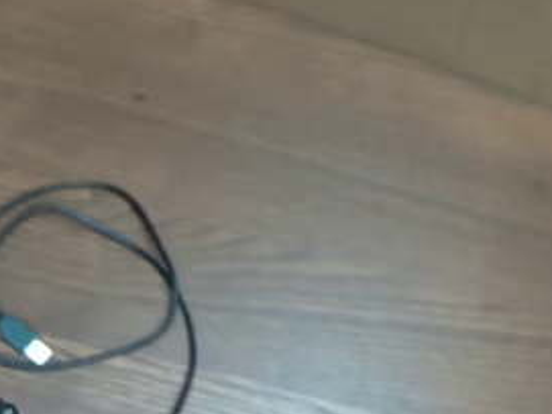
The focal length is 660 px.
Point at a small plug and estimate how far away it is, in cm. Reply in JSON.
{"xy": [17, 333], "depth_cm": 47.1}
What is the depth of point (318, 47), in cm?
68.1
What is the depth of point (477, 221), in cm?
64.3
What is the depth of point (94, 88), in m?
0.58
